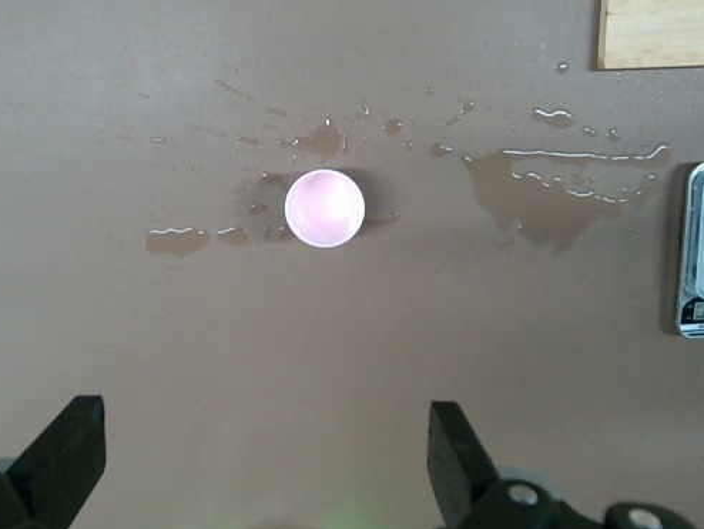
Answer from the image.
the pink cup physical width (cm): 7.7
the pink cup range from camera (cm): 56.9
